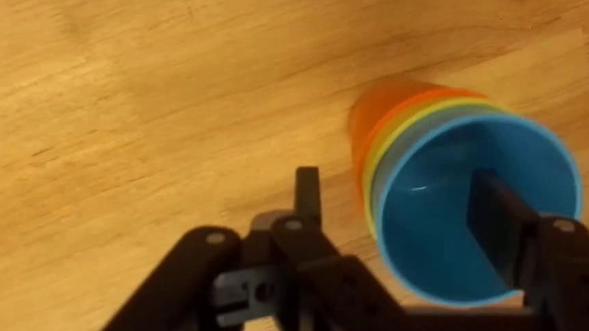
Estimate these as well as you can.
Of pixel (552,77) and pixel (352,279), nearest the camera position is pixel (352,279).
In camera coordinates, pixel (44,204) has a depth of 30 centimeters.
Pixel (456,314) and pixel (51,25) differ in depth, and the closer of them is pixel (456,314).
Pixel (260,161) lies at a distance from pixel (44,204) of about 13 centimeters.
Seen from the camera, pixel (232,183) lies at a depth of 31 centimeters.
